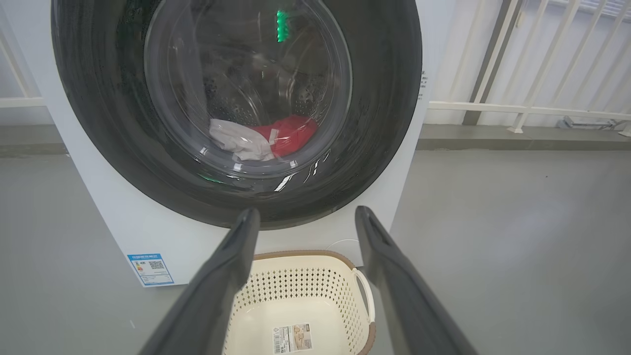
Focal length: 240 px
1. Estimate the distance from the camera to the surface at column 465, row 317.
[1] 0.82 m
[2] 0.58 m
2
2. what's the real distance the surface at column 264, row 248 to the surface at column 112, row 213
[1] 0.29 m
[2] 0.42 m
1
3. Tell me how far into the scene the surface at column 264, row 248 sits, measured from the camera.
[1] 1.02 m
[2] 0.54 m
2
